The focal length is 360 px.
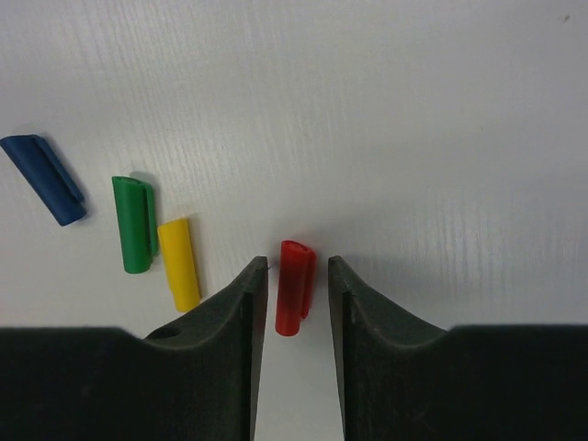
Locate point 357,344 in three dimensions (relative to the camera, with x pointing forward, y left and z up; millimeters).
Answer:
(67, -11, -22)

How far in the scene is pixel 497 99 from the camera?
0.422 ft

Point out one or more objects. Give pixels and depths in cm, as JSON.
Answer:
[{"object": "red cap", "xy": [292, 292], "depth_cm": 15.1}]

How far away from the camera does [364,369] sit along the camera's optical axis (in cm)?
6.1

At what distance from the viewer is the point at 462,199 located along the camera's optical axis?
0.140 m

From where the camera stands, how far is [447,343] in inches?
1.38

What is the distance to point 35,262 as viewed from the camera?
17.0 cm

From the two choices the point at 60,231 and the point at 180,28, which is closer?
the point at 180,28

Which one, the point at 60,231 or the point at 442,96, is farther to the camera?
the point at 60,231

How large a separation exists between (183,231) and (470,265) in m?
0.119

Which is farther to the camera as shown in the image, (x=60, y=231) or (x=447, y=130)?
(x=60, y=231)

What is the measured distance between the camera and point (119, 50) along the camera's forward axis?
5.47 inches

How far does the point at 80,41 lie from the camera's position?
140 mm

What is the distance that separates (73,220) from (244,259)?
7.6cm

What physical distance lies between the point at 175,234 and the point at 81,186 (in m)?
0.050

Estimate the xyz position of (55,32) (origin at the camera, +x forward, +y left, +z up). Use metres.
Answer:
(0.140, 0.096, 0.076)

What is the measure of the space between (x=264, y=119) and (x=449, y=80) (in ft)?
0.229

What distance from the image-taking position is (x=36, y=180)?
14.8cm
